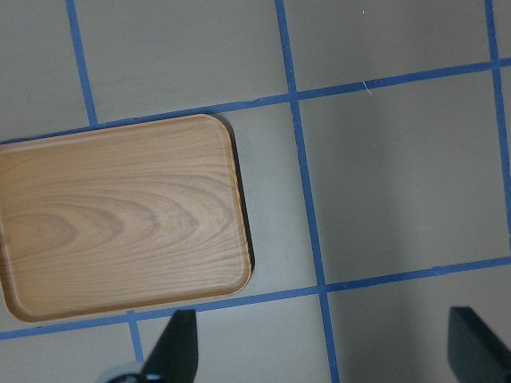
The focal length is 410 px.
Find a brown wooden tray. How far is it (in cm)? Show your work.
Location: (121, 218)
Opposite edges: (104, 129), (131, 307)
Size in pixels = sqrt((131 - 104)^2 + (307 - 129)^2) = 180 px
Actual size: about 22.3 cm
Depth = focal length * actual size / size in pixels = 410 * 22.3 / 180 = 50.8 cm
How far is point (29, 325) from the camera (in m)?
0.521
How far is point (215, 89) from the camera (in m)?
0.495
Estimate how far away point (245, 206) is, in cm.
50.7
